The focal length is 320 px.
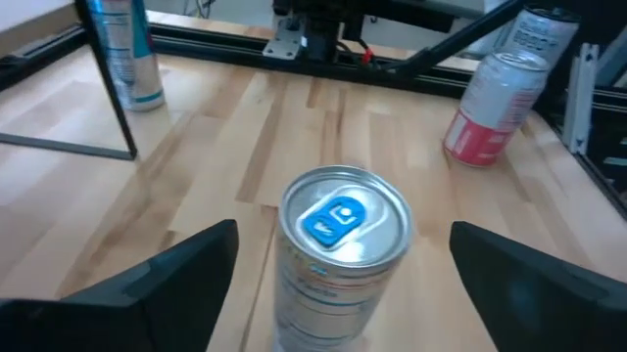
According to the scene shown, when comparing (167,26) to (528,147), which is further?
(167,26)

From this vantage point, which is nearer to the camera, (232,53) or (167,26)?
(232,53)

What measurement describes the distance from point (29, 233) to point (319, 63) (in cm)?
40.4

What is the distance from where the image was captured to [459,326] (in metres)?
0.23

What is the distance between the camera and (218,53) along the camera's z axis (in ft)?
1.61

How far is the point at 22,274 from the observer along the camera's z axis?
22.6 centimetres

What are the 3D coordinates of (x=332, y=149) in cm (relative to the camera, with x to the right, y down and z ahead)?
(1.9, -3.5, 37.1)

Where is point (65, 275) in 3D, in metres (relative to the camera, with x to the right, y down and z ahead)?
(-0.183, 0.070, 0.229)

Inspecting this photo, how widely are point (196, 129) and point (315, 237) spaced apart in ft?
0.99

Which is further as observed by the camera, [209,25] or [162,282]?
[209,25]

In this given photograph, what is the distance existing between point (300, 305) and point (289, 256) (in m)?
0.03

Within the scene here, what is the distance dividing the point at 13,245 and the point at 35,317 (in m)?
0.28

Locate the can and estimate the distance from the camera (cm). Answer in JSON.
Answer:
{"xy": [343, 245], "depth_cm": 11.2}

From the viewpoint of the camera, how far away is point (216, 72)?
1.544 ft

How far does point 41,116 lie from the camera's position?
1.163ft

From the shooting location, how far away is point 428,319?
235 mm

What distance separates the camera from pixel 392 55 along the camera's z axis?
0.58 metres

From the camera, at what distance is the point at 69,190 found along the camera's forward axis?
0.28 m
